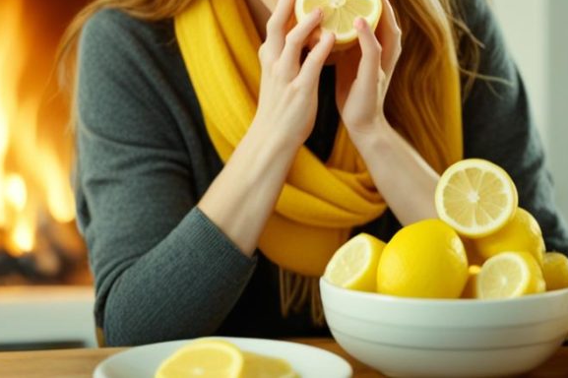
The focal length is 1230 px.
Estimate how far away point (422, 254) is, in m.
0.96
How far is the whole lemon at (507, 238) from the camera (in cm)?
102.8
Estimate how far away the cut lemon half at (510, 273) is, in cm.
96.4
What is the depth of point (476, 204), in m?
1.05
